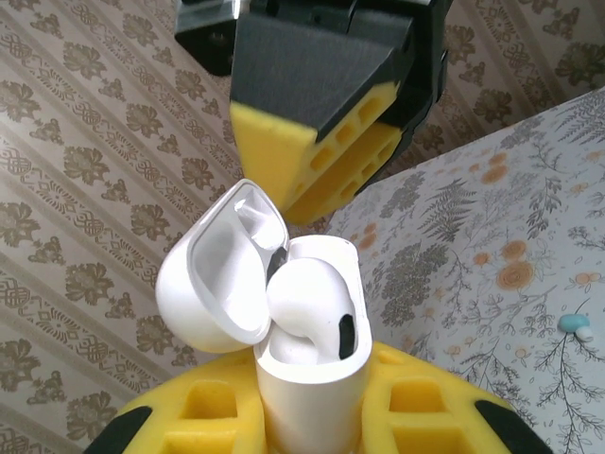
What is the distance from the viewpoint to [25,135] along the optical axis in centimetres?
56.8

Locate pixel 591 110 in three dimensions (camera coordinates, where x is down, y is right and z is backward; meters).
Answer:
(-0.165, 0.402, -0.512)

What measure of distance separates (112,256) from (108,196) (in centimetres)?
10.4

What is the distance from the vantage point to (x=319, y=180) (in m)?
0.163

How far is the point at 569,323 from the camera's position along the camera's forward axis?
312 millimetres

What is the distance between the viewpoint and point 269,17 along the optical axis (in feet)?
0.412

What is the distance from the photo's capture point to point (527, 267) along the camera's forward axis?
1.304 ft

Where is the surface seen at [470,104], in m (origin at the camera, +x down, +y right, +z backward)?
(-0.236, 0.315, -0.700)

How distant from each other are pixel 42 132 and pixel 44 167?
2.33 inches

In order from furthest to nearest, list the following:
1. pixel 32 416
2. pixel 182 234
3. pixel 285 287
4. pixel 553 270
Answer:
pixel 182 234 > pixel 32 416 > pixel 553 270 > pixel 285 287

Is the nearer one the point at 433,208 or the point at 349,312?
the point at 349,312

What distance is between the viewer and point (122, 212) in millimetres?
630

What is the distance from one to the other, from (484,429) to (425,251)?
0.511 metres

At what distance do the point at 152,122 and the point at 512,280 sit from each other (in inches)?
25.77

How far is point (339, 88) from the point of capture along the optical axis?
0.113 m

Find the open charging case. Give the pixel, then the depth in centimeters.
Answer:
(312, 402), 5.8 centimeters

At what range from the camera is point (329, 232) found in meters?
0.835

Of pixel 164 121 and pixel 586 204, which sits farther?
pixel 164 121
